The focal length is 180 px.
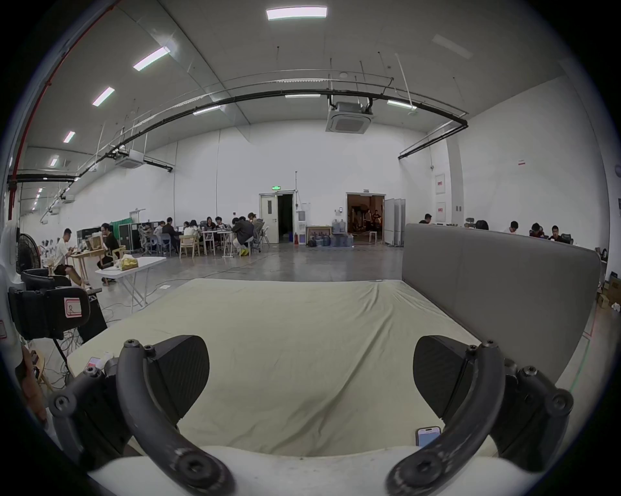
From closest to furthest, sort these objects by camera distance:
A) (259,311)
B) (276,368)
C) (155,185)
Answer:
(276,368) < (259,311) < (155,185)

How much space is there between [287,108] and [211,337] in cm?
719.2

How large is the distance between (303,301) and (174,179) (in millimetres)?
8152

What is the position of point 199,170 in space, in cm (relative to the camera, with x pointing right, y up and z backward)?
(-448.3, 311.0, -609.6)

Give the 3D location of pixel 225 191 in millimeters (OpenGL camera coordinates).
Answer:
(-3293, 2196, -6430)

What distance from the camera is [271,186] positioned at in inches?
262.54

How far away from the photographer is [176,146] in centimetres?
579.4

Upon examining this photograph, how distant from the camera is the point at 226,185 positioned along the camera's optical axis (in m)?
6.401

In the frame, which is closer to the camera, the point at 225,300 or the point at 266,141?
the point at 225,300

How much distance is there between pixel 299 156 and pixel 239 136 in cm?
259.6

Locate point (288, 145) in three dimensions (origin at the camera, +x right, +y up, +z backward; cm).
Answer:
(-84.5, 404.5, -645.4)

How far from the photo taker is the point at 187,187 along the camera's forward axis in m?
6.135

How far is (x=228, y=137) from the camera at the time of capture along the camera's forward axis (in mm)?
6036

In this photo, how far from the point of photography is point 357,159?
22.098 ft

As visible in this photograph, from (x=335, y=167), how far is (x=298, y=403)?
7.392 m

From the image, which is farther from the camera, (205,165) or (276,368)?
(205,165)

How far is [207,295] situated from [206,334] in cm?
50.5

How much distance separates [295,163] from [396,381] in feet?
23.744

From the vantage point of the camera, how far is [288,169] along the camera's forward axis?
662.6 cm

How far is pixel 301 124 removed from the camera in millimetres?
6331

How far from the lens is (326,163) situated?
22.040 feet

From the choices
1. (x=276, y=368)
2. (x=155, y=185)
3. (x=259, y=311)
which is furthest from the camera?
(x=155, y=185)

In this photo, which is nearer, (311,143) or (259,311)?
(259,311)
